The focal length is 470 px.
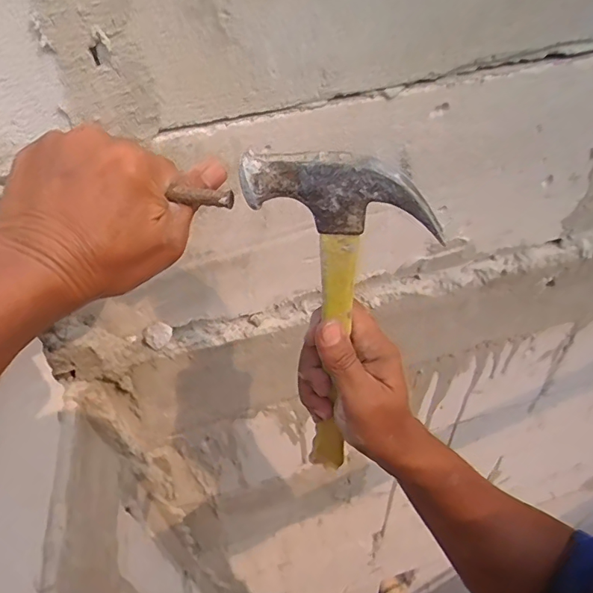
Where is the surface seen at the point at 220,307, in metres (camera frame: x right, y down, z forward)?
(-0.076, 0.011, 0.465)

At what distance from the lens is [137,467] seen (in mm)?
562

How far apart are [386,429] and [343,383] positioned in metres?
0.044

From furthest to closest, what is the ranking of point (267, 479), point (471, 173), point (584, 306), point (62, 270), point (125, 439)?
1. point (267, 479)
2. point (584, 306)
3. point (125, 439)
4. point (471, 173)
5. point (62, 270)

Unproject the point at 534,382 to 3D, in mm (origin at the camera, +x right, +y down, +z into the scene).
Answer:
(376, 136, 737)

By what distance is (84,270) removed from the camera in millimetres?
233

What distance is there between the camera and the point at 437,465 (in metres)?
0.354

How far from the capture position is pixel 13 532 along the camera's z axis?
0.291m

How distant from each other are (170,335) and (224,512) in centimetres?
41.3

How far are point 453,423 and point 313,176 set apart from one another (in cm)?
63.8

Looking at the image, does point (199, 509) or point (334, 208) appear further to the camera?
point (199, 509)

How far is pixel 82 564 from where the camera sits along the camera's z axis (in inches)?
15.13

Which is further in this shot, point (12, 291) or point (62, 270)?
point (62, 270)

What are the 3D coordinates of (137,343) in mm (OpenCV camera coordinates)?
(-156, 46, 456)

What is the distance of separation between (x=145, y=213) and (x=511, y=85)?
341mm

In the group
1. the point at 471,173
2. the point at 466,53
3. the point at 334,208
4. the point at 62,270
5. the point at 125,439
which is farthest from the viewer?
the point at 125,439

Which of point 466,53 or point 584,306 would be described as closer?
point 466,53

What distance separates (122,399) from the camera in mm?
479

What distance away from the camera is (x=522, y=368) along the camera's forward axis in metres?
0.686

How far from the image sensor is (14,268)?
0.210 metres

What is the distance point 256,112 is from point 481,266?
0.318 meters

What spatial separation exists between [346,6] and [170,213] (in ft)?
0.636

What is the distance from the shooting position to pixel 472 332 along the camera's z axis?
1.950ft
